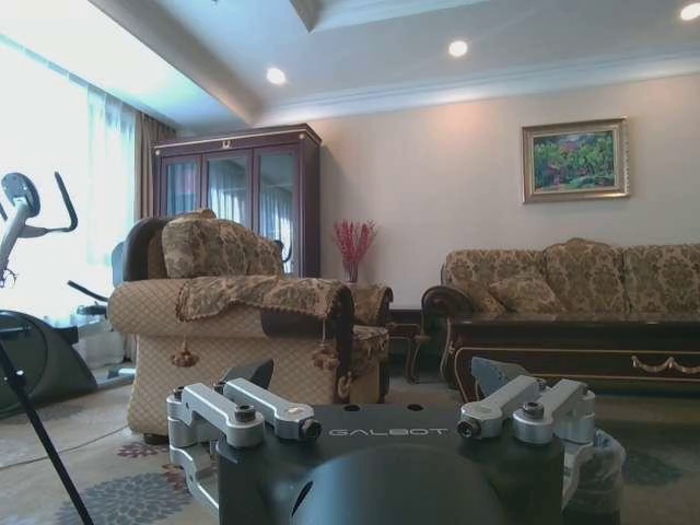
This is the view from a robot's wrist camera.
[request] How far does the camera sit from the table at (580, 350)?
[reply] The table at (580, 350) is at a depth of 1.49 m.
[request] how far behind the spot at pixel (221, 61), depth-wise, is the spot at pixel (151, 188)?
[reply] Depth-wise, the spot at pixel (151, 188) exceeds the spot at pixel (221, 61) by 0.60 m.
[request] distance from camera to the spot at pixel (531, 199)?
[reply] The estimated depth of the spot at pixel (531, 199) from the camera is 3.45 m.
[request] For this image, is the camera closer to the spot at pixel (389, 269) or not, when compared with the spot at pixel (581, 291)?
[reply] no
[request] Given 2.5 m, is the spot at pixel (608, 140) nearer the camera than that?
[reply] no
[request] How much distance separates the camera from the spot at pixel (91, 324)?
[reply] Looking through the camera, the spot at pixel (91, 324) is about 2.68 m away.
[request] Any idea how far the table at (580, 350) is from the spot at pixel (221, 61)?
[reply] The estimated distance from the spot at pixel (221, 61) to the table at (580, 350) is 3.24 m.
